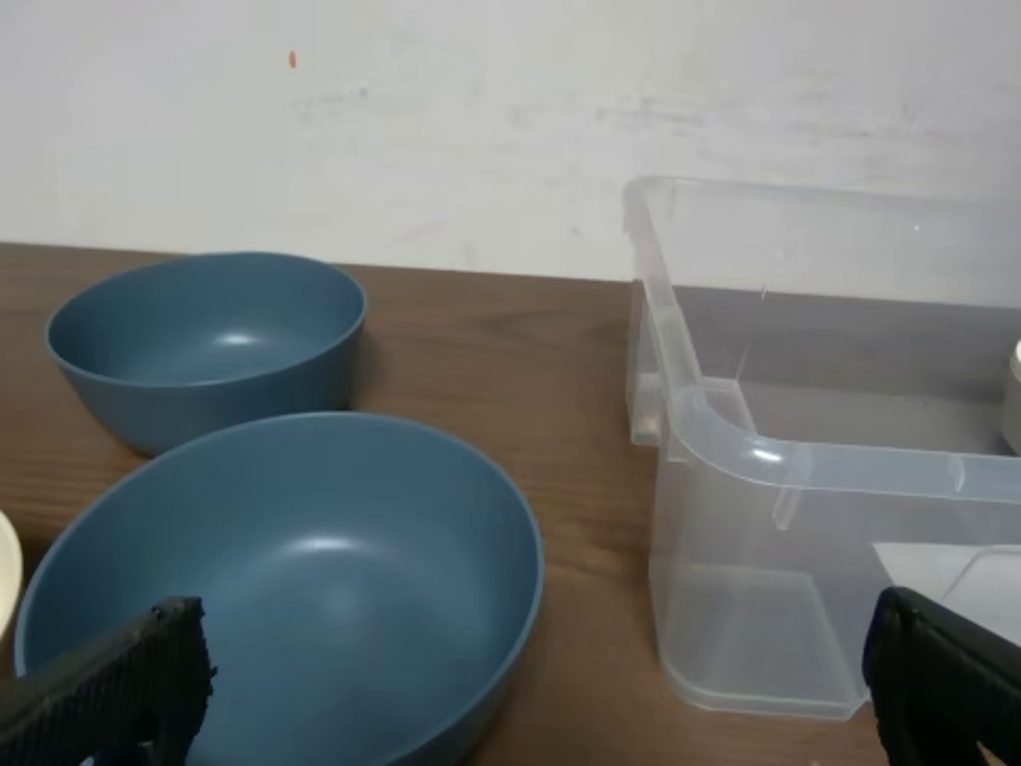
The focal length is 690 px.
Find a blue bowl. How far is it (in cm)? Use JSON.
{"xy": [205, 343], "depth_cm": 46.2}
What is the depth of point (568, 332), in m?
0.53
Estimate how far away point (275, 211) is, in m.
0.59
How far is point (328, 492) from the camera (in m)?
0.32
